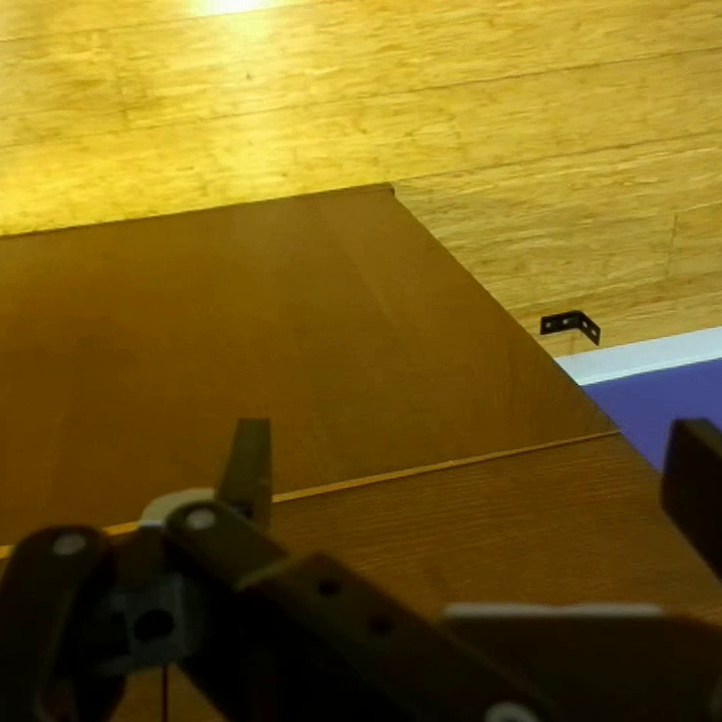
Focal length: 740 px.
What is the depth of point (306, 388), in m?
0.66
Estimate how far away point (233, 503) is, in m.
0.12
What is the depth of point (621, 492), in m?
0.51
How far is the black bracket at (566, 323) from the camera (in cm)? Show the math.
Physical span ~ 12.9 cm
Endpoints: (541, 319), (601, 329)
Span in the image = sqrt((601 - 541)**2 + (329 - 319)**2) = 61 px
Depth = focal length * physical span / span in the image = 740 * 12.9 / 61 = 156.5 cm
